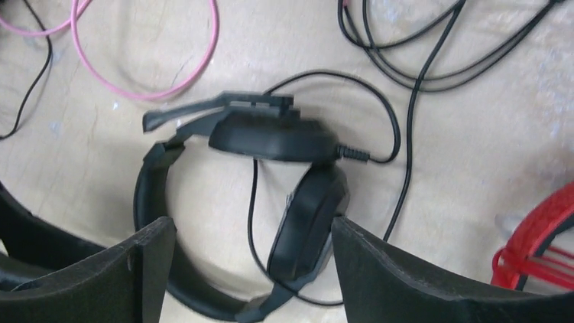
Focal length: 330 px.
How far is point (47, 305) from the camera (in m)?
0.059
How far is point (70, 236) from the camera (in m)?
0.283
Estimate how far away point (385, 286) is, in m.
0.089
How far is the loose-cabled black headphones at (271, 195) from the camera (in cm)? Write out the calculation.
True size ≈ 14.3 cm
Opposite edges: (246, 93), (296, 297)
Size in pixels = √((296 − 246)² + (297 − 93)²) = 210 px
Distance = focal length × true size ÷ size in pixels = 330 × 14.3 ÷ 210 = 22.5 cm
